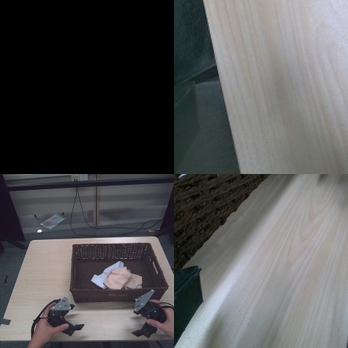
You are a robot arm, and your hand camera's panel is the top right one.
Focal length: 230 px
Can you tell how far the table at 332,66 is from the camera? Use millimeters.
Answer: 129
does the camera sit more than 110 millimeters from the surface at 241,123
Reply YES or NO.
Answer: YES
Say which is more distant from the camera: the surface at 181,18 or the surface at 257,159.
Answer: surface at 181,18
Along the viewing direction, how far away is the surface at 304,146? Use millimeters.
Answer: 128
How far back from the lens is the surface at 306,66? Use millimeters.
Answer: 133
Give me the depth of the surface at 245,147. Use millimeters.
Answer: 138
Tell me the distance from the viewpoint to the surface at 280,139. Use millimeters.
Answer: 132
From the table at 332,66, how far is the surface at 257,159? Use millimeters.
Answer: 70
